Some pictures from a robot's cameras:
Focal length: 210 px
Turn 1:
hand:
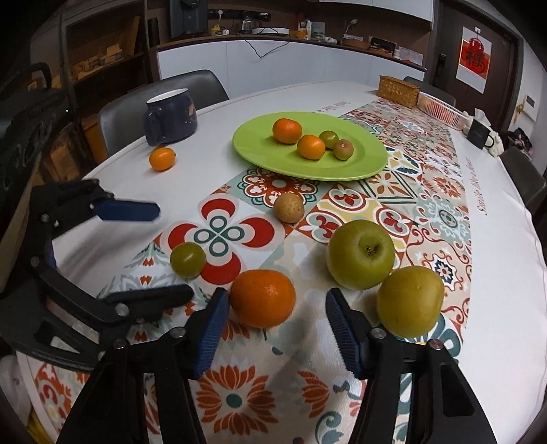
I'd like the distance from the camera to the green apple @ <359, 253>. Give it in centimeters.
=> ~12.2 cm
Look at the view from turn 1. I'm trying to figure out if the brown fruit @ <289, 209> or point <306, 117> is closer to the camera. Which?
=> the brown fruit @ <289, 209>
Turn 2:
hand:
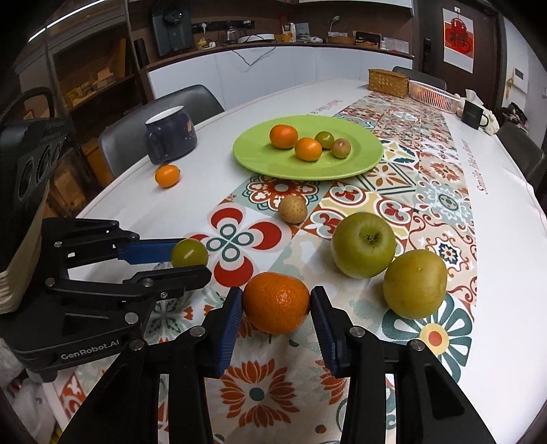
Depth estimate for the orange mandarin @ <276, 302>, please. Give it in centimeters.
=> ~10.3 cm
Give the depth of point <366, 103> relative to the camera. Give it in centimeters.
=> ~49.0 cm
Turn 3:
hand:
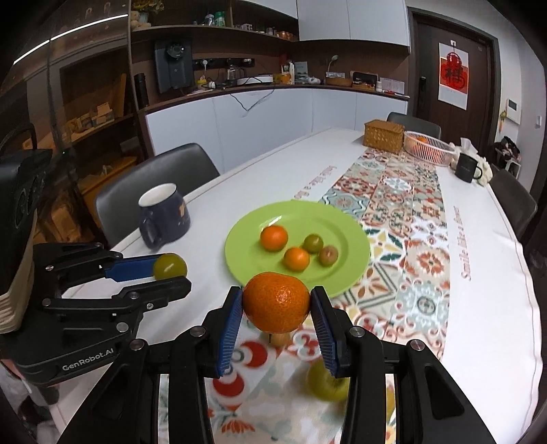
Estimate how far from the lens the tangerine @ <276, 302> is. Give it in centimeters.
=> ~10.4 cm
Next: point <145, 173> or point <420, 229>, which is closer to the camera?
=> point <420, 229>
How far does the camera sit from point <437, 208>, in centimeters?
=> ~40.4 cm
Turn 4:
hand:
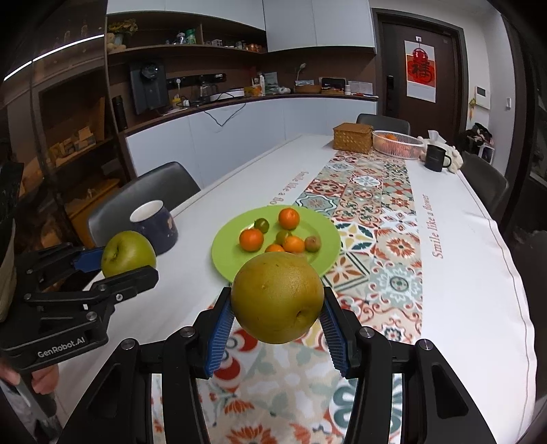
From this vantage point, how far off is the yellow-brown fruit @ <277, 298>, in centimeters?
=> ~9.0 cm
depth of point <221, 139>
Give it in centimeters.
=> ~123.1 cm
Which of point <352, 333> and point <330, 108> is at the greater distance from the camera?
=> point <330, 108>
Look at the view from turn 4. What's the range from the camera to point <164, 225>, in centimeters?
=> ~36.3 cm
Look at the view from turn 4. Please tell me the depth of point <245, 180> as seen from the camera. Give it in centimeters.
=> ~63.1 cm
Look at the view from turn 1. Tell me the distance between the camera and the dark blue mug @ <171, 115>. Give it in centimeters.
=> ~26.9 cm
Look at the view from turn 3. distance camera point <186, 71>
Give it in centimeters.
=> ~96.9 cm
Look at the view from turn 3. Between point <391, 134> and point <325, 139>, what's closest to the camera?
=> point <391, 134>
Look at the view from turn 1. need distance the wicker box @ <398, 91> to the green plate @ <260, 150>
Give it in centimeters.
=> ~73.7 cm
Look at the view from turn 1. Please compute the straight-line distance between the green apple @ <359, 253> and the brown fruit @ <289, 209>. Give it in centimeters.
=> ~7.5 cm
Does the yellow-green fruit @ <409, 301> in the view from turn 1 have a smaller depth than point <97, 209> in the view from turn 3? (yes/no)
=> yes
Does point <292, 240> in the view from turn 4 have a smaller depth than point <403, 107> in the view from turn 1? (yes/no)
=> yes
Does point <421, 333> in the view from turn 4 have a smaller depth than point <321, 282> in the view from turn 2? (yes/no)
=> no
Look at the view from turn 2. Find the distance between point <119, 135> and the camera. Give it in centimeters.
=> ~35.5 cm
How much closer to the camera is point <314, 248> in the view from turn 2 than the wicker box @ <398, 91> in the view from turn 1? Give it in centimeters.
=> 38.8 cm
